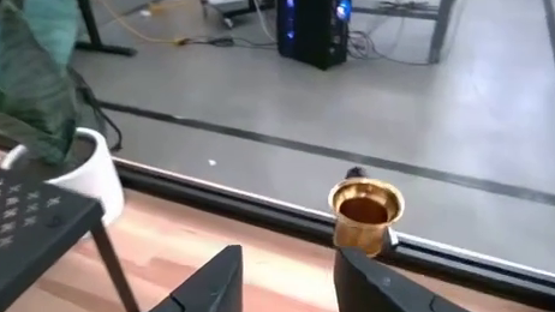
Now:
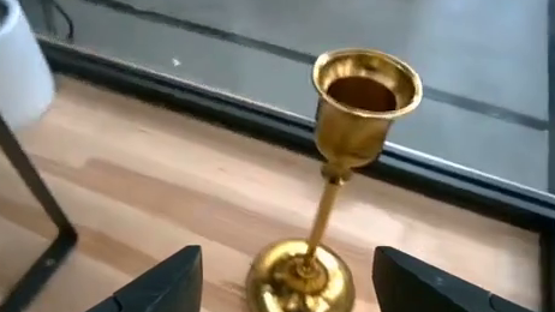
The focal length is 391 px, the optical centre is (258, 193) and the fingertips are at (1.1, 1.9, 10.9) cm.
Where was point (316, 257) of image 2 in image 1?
out of view
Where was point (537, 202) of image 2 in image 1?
[546, 283]
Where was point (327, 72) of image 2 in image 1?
[338, 197]
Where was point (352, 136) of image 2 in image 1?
[359, 240]
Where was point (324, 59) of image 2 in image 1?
[335, 187]
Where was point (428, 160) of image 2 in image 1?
[442, 249]
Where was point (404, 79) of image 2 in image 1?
[390, 198]
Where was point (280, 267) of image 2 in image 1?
out of view
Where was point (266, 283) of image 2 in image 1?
out of view
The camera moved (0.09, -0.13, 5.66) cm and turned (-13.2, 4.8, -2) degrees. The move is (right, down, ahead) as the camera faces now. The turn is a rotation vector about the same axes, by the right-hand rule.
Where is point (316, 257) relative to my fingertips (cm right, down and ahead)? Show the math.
Match in image 1: out of view, so can't triangulate
Depth ≈ 23.5 cm
Right of the camera = (x - centre x) × depth / focal length = (316 - 258) × 23.5 / 391 = 3.5 cm
Down from the camera = (y - centre y) × depth / focal length = (257 - 193) × 23.5 / 391 = 3.8 cm
From the fingertips = (right, down, depth) - fingertips = (3.5, 3.8, 23.5) - (1.1, 1.9, 10.9) = (2.4, 1.9, 12.6) cm
Would the fingertips close on that exact spot? no
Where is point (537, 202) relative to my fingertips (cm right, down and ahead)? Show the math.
Match in image 1: (546, 283)
Lens distortion: small
With the camera's turn undone = (546, 283) rotated by (13.2, -4.8, 2) degrees = (490, 198)
Shift in x = 490 - 537 = -47 px
Pixels from centre = 490 - 258 = 232 px
Depth = (focal length × move right - pixels from centre × move ahead) / shift = (391 × 0.09 - 232 × 5.66) / (-47) = (35.19 - 1313.12) / (-47) = -1277.93 / (-47) = 27.2 cm
Right of the camera ≈ 19.6 cm
Down from the camera ≈ 0.6 cm
From the fingertips = (right, down, depth) - fingertips = (19.6, 0.6, 27.2) - (1.1, 1.9, 10.9) = (18.5, -1.3, 16.3) cm
Would the fingertips close on that exact spot? no
